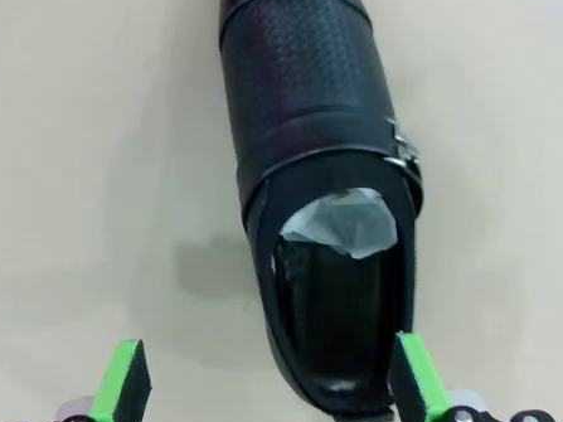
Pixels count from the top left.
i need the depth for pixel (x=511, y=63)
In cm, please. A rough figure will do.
26 cm

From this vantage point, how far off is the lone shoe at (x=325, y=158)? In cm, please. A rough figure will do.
18 cm

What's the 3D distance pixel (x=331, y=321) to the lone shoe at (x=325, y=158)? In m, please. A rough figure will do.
0.07 m

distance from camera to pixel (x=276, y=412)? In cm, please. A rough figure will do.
28 cm

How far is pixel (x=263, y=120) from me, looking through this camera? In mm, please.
189 mm

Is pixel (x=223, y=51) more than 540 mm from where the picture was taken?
no

